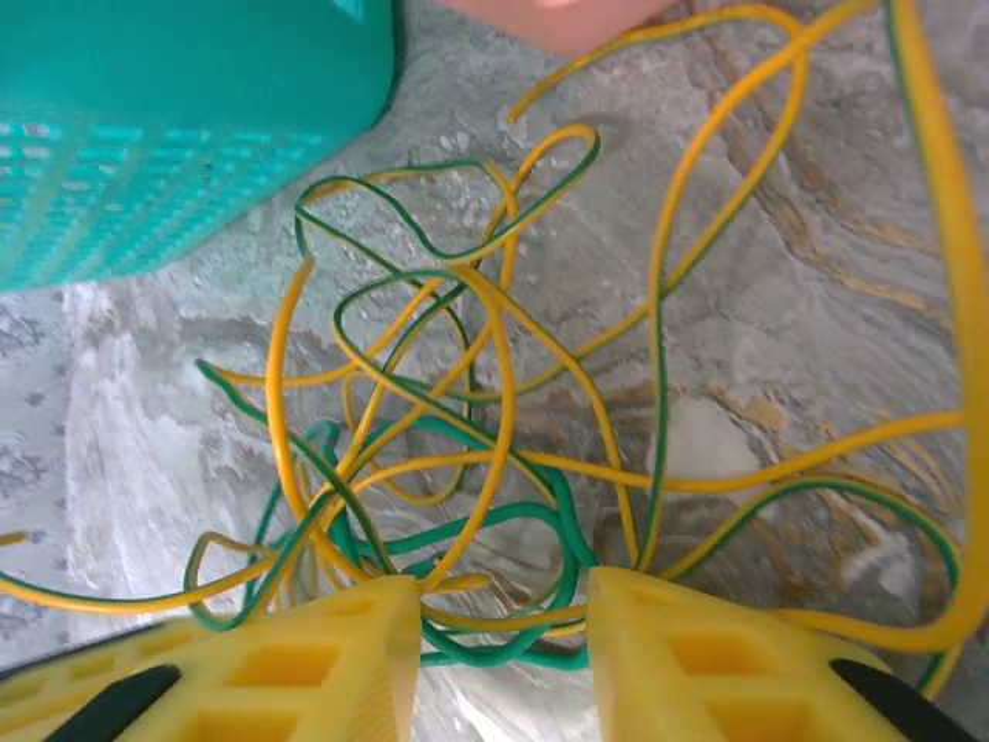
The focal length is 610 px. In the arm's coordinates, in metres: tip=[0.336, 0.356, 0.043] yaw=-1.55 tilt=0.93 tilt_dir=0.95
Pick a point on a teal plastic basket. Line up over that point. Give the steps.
Teal plastic basket: pixel (156, 116)
Where the gripper would land: (591, 572)
Offset right in the picture ~ -0.055 m
Offset up in the picture ~ 0.087 m
Picture right, in the arm's axes = (cos(yaw), sin(yaw)) = (cos(-1.55), sin(-1.55)) = (0.021, -1.000)
Picture up, in the arm's axes = (-sin(yaw), cos(yaw)) = (1.000, 0.021)
Move = offset right * picture right + offset up * picture up = -0.055 * (0.021, -1.000) + 0.087 * (1.000, 0.021) = (0.086, 0.057) m
Target = tip + move = (0.336, 0.356) + (0.086, 0.057) = (0.422, 0.413) m
Distance to move = sqrt(0.086**2 + 0.057**2) = 0.103 m
Already lined up (within 0.02 m)? 0.103 >= 0.02, so no
